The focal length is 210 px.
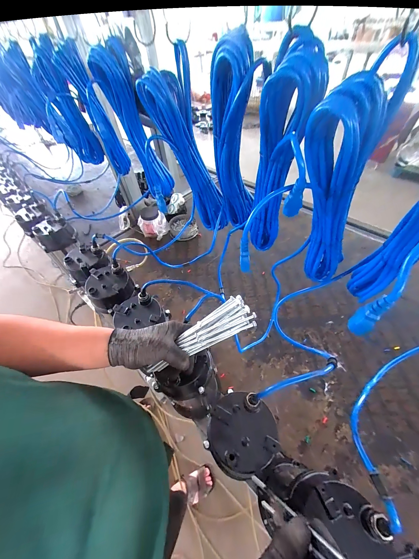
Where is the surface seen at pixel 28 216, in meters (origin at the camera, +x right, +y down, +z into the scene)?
(-0.670, -0.234, 0.789)

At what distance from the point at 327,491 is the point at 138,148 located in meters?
0.81

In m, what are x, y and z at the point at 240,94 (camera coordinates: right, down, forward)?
(0.045, -0.270, 0.311)

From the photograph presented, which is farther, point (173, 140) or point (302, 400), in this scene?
point (302, 400)

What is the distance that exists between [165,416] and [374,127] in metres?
1.43

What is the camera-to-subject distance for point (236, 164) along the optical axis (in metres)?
0.43

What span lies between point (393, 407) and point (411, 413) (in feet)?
0.14

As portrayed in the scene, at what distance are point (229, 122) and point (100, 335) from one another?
405 millimetres

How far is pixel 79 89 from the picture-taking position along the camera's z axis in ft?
2.05

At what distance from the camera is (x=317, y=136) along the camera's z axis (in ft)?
0.87

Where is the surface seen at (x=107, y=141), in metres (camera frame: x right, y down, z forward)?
(-0.377, -0.512, 0.789)

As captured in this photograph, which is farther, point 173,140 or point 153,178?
point 153,178

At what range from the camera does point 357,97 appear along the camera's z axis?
0.760 ft

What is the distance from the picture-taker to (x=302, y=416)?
1.840 feet

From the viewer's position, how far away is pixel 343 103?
0.23m

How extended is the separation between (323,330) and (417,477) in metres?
0.36

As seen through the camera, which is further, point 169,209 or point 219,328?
point 169,209

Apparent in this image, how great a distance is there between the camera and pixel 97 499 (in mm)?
231

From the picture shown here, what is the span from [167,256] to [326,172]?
799mm

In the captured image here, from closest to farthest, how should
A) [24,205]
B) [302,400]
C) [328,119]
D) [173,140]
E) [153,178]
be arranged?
[328,119] < [173,140] < [302,400] < [153,178] < [24,205]

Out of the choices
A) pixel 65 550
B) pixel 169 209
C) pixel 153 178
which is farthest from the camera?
pixel 169 209

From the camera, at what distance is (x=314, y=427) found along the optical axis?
543 millimetres

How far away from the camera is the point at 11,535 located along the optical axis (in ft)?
0.51
